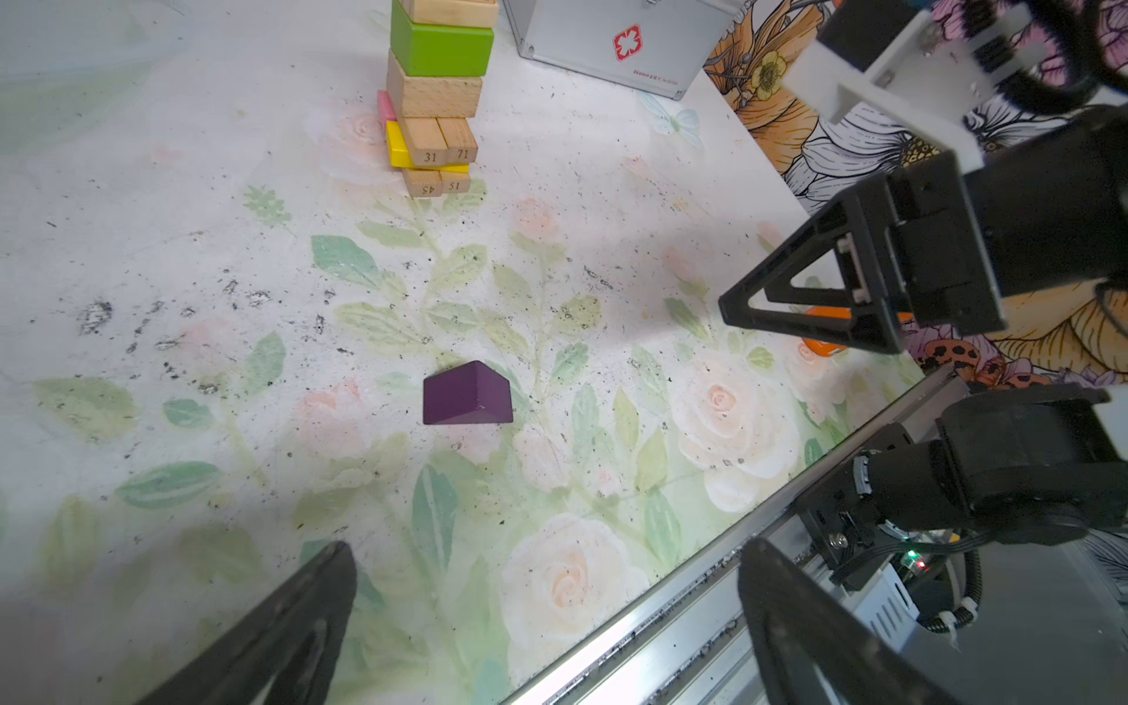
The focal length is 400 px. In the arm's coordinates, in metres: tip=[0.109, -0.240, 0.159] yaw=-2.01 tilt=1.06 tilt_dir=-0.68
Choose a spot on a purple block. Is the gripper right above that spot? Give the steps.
Purple block: pixel (464, 392)
Where the gripper would land: (438, 585)
Gap right in the picture ≈ -0.001 m
Gap up in the picture ≈ 0.094 m
Picture right, in the arm's axes = (cos(yaw), sin(yaw)) = (cos(-2.01), sin(-2.01)) = (-0.425, -0.905)
Picture up, in the arm's axes = (-sin(yaw), cos(yaw)) = (0.905, -0.425)
Move = gap right × picture right + gap up × picture up = -0.001 × (-0.425, -0.905) + 0.094 × (0.905, -0.425) = (0.085, -0.039) m
Target = tip + move = (0.109, -0.240) + (0.085, -0.039) = (0.194, -0.279) m
Distance to move = √(0.085² + (-0.039)²) = 0.094 m
Lined up (within 0.02 m)? 0.094 ≥ 0.02, so no
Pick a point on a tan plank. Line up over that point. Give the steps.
Tan plank: pixel (456, 128)
Where the gripper would land: (438, 585)
Gap right in the picture ≈ -0.032 m, ignoring height (the point only appears right of the landing spot because of the viewpoint)
Gap up in the picture ≈ 0.284 m
Picture right, in the arm's axes = (cos(yaw), sin(yaw)) = (cos(-2.01), sin(-2.01)) = (-0.425, -0.905)
Picture up, in the arm's axes = (-sin(yaw), cos(yaw)) = (0.905, -0.425)
Move = gap right × picture right + gap up × picture up = -0.032 × (-0.425, -0.905) + 0.284 × (0.905, -0.425) = (0.271, -0.092) m
Target = tip + move = (0.109, -0.240) + (0.271, -0.092) = (0.380, -0.332) m
Distance to move = √(0.271² + (-0.092)²) = 0.286 m
Lined up to begin with (within 0.02 m)? 0.286 ≥ 0.02, so no
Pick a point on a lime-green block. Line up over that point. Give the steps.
Lime-green block: pixel (436, 50)
Where the gripper would land: (438, 585)
Gap right in the picture ≈ -0.055 m
Gap up in the picture ≈ 0.284 m
Picture right, in the arm's axes = (cos(yaw), sin(yaw)) = (cos(-2.01), sin(-2.01)) = (-0.425, -0.905)
Picture up, in the arm's axes = (-sin(yaw), cos(yaw)) = (0.905, -0.425)
Move = gap right × picture right + gap up × picture up = -0.055 × (-0.425, -0.905) + 0.284 × (0.905, -0.425) = (0.280, -0.071) m
Target = tip + move = (0.109, -0.240) + (0.280, -0.071) = (0.389, -0.311) m
Distance to move = √(0.280² + (-0.071)²) = 0.289 m
Lined up to begin with (within 0.02 m)? 0.289 ≥ 0.02, so no
